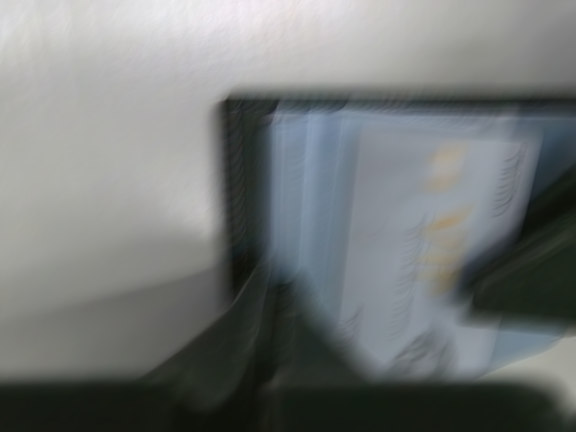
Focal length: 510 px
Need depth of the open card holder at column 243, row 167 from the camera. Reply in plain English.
Roughly 14.3 cm.
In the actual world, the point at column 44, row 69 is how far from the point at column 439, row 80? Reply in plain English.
About 12.1 cm.
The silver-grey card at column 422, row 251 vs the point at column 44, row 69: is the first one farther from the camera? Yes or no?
yes
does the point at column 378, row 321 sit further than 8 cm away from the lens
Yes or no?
yes
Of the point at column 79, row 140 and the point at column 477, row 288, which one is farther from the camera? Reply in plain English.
That would be the point at column 477, row 288.
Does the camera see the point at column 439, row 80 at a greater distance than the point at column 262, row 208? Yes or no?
yes
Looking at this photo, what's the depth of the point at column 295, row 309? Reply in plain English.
Around 10.8 cm.
